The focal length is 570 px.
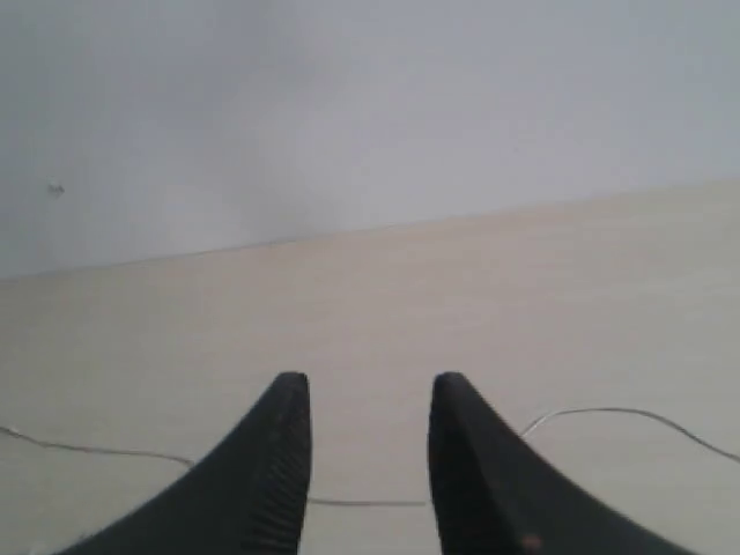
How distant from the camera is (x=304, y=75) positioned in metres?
0.596

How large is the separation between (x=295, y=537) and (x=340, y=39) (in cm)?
54.0

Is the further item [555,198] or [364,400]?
[555,198]

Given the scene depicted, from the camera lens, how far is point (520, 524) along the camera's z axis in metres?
0.067

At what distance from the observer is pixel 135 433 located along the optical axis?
1.631ft

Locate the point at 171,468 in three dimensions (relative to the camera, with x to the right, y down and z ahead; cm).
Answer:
(-15.7, 17.1, 46.0)

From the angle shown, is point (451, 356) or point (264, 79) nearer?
point (451, 356)

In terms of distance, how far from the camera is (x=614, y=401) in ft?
1.416

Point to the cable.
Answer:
(368,502)

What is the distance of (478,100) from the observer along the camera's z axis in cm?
59.8

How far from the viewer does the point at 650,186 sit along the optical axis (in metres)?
0.646

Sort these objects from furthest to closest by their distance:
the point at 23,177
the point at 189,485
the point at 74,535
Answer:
the point at 23,177
the point at 74,535
the point at 189,485

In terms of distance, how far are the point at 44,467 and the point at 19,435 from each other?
0.056 meters

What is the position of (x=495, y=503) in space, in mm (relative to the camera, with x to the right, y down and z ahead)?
(16, 31, 72)

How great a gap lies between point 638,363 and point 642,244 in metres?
0.166

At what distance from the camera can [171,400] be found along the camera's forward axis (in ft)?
1.710

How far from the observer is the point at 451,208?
679 mm

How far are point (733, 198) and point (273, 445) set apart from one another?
66.3cm
